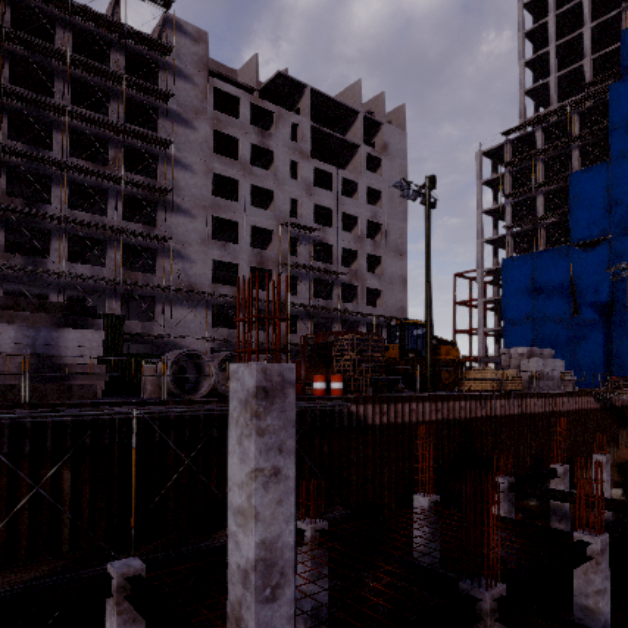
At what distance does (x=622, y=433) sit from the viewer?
38.5 metres

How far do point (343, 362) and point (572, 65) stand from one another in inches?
2598

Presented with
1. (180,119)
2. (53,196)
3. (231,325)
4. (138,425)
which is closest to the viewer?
(138,425)

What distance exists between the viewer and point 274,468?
548cm

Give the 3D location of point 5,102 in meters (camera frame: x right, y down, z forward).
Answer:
(-21.74, -14.70, 33.91)

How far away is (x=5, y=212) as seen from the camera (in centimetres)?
3265

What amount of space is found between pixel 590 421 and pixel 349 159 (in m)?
39.4

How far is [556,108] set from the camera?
58.0 meters

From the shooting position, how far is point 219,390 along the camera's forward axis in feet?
53.2

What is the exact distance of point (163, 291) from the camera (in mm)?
39354

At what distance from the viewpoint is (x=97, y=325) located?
17.2m

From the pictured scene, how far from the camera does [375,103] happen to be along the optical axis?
2460 inches

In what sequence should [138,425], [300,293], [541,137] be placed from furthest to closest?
1. [541,137]
2. [300,293]
3. [138,425]

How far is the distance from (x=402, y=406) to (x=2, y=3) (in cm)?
3873

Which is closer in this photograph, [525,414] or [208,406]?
[208,406]

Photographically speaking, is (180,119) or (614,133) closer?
(180,119)

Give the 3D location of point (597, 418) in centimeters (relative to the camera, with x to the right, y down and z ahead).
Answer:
(2115, 793, 3549)

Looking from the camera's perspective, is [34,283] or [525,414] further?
[34,283]

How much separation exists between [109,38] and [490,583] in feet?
149

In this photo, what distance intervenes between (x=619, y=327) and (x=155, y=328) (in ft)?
151

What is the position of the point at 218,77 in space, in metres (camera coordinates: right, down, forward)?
(-10.07, -24.28, 51.45)

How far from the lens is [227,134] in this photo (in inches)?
1804

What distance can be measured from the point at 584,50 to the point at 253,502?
7400 centimetres
